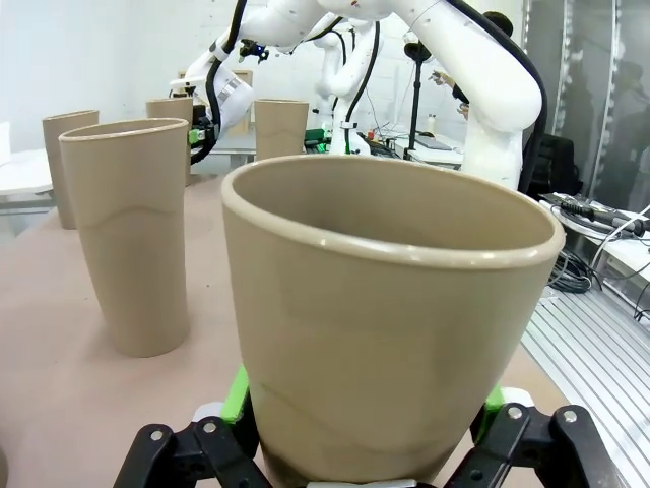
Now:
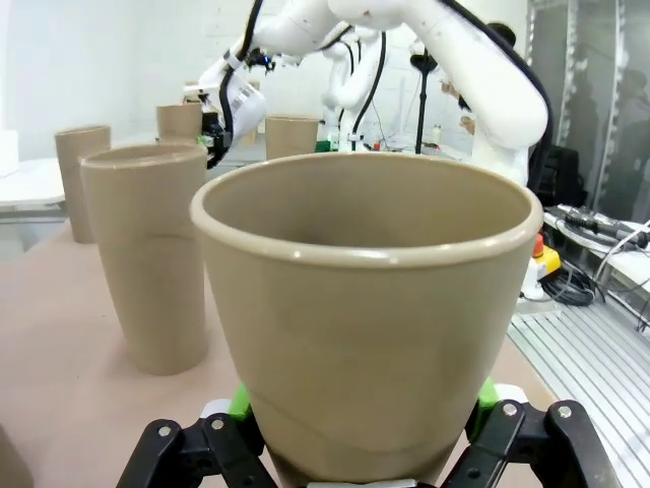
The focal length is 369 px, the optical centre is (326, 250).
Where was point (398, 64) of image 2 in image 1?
[392, 53]
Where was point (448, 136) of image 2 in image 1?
[442, 125]
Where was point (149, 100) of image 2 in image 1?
[142, 90]
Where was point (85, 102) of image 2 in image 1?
[78, 93]
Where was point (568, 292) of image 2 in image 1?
[563, 278]
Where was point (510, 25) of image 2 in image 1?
[507, 16]
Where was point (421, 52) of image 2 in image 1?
[416, 40]
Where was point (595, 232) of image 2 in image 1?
[591, 219]
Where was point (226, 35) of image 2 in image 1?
[219, 25]
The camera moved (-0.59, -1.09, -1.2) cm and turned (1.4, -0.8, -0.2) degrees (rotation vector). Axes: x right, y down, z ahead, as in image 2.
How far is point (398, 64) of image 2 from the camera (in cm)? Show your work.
Same point in image 1: (392, 53)
Lens distortion: too large to triangulate
Estimated depth ≈ 275.1 cm
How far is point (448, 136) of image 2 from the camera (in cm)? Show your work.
Same point in image 1: (442, 125)
Lens distortion: too large to triangulate
Estimated depth ≈ 288.1 cm
